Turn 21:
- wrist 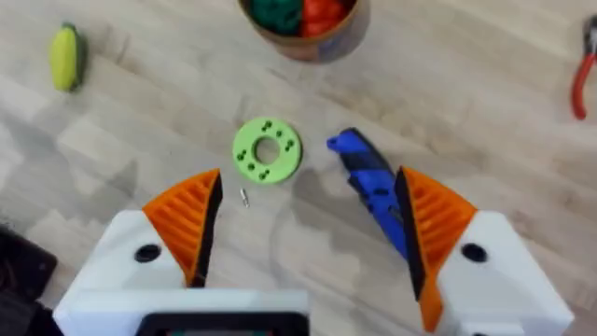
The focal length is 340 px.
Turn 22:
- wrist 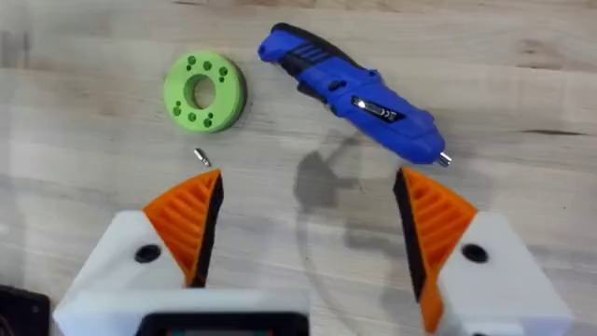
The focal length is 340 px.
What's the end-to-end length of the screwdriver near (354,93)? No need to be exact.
Physically, the screwdriver near (354,93) is about 197 mm in length.

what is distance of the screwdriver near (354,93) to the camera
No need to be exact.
The distance from the camera to the screwdriver near (354,93) is 312 mm.

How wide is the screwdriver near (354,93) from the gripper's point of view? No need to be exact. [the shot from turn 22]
The screwdriver near (354,93) has a width of 54 mm.

